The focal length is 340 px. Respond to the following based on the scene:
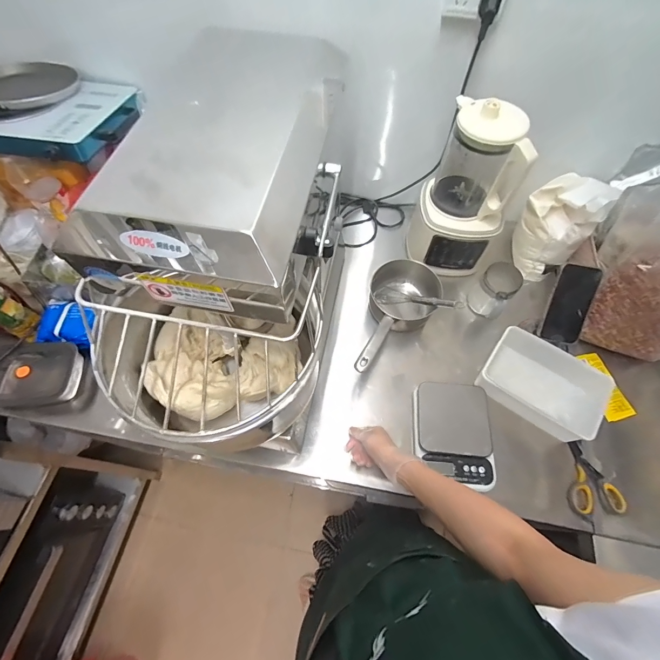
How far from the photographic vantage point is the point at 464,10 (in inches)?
22.31

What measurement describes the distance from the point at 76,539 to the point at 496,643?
1.24 m

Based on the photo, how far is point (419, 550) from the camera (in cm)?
51.8

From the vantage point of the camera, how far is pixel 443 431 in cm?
66.5

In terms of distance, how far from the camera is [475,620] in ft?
0.85

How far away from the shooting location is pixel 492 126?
0.61 metres

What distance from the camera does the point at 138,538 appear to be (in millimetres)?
1277

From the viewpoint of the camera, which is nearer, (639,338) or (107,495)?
(639,338)

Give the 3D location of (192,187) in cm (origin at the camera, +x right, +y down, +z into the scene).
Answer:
(-13.3, -13.8, 32.8)

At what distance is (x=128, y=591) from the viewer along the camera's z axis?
1.21m

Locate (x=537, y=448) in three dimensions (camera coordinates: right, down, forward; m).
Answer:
(0.416, 0.236, 0.676)

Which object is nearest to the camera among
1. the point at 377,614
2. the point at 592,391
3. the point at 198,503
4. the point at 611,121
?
the point at 377,614

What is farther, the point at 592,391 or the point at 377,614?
the point at 592,391

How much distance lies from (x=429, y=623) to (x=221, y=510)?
126.8cm

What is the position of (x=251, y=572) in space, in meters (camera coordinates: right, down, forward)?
(-0.295, 0.918, 1.278)

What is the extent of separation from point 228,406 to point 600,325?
0.78m

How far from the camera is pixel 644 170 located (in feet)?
2.50

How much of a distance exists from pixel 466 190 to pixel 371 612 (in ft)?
2.58

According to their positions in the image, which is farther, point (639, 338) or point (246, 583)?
point (246, 583)

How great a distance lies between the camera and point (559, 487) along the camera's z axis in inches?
25.31

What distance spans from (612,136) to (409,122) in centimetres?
51.0

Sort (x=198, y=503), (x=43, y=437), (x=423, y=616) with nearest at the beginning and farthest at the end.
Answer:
(x=423, y=616), (x=43, y=437), (x=198, y=503)

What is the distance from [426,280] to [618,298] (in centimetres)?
37.3
